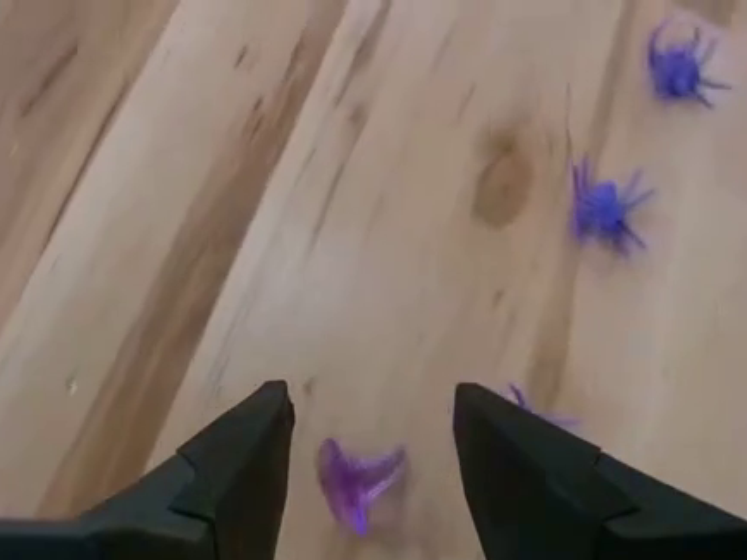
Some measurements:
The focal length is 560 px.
<question>To look directly at the purple spider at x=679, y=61, should a person facing the camera head-on turn left or right?</question>
<answer>left</answer>
<question>Should the camera pan right to bring the purple spider to the centre of the shot?</question>
<answer>yes</answer>
